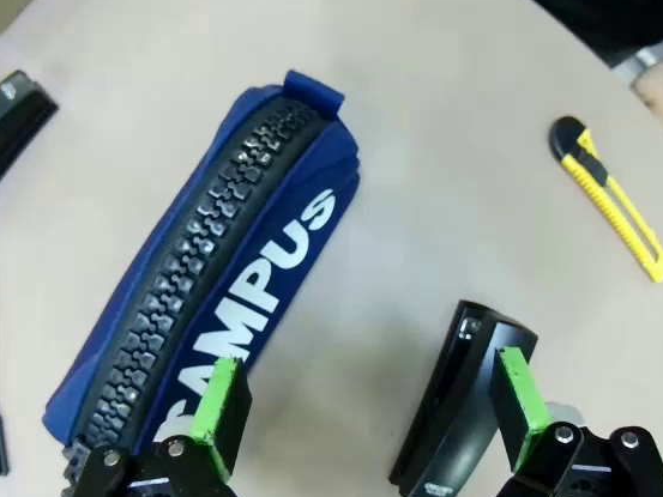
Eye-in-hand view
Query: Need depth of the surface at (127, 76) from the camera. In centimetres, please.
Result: 25.1
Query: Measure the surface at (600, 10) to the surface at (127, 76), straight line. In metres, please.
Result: 0.430
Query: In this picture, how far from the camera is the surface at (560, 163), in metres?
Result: 0.271
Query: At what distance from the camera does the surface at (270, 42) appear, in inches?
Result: 10.3
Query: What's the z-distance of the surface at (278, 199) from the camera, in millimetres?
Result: 180
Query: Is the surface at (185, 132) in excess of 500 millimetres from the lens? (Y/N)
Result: N.
